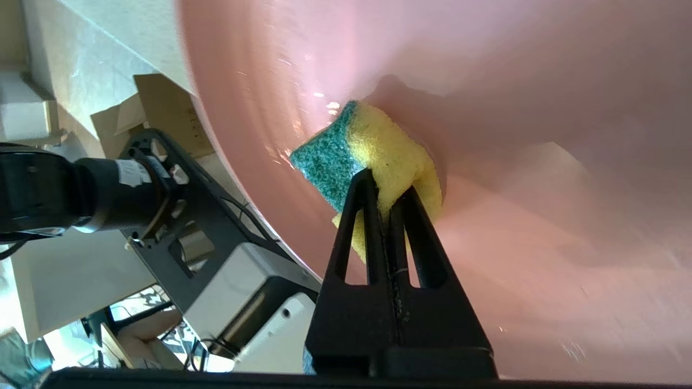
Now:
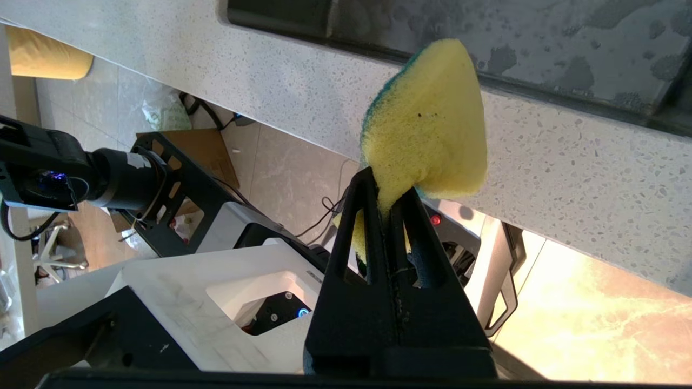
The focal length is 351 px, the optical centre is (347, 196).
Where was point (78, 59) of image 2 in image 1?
out of view
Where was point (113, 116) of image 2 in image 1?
[109, 39]
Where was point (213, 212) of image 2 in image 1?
[226, 249]
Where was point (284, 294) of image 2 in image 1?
hidden
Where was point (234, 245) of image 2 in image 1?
[251, 297]
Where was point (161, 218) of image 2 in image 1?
[162, 236]
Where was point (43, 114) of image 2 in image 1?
[29, 23]
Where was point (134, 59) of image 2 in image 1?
[128, 33]
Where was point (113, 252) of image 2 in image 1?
hidden
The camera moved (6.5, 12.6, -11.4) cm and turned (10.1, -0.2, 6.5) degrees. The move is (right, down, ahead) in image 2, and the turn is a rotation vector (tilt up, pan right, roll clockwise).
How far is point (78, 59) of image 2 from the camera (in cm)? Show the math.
Same point in image 1: out of view, so can't triangulate
Estimated depth ~ 207.1 cm
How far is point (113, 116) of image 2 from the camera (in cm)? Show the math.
Same point in image 1: (109, 39)
Lens distortion: small
Without the rotation = (109, 39) rotated by (-10.1, 0.2, -6.5) degrees = (111, 134)
Parallax in y = 134 - 116 = 18 px
Pixels from centre = 134 - 196 = -62 px
Depth = (focal length * move down - pixels from centre * move ahead) / parallax = (351 * 12.6 - (-62) * (-11.4)) / 18 = (4422.6 - 706.8) / 18 = 3715.8 / 18 = 206.4 cm
